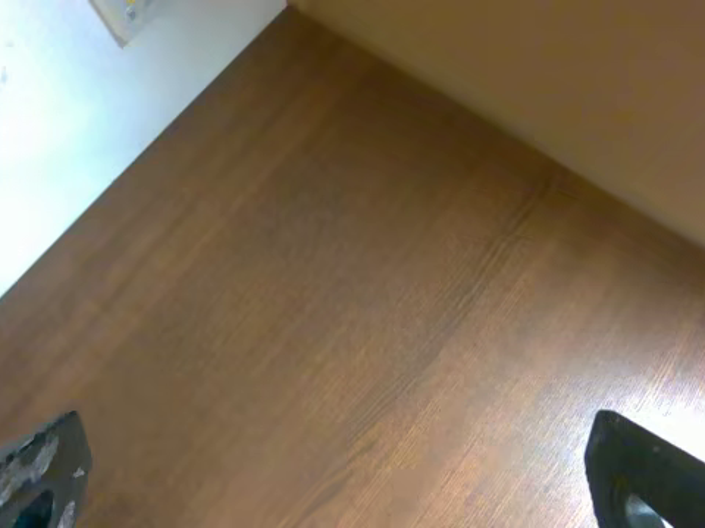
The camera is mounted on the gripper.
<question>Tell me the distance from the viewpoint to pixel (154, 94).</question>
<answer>0.541m</answer>
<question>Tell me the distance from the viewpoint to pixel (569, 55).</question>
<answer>0.437m</answer>
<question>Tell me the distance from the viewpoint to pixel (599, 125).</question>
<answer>0.478m</answer>
